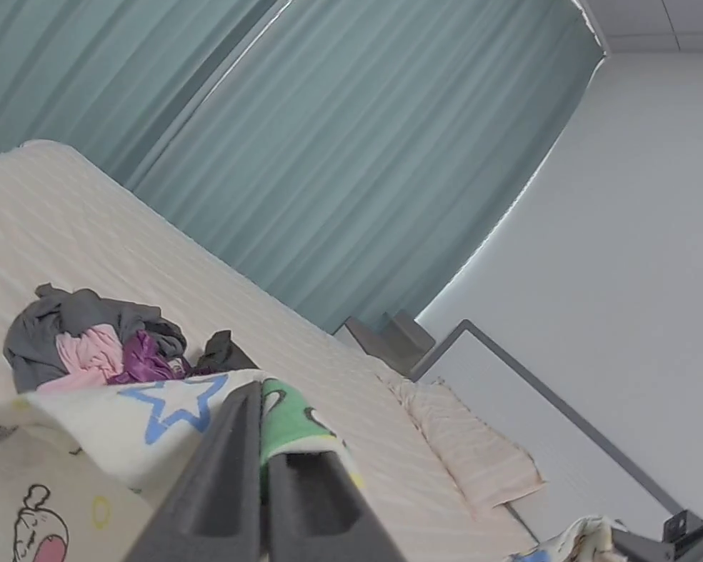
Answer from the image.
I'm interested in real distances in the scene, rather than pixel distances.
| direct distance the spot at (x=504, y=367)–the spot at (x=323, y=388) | 1.03 meters. |
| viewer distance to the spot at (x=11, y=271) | 0.42 meters. |
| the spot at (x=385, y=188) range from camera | 1.84 meters. |
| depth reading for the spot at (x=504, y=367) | 1.74 meters. |
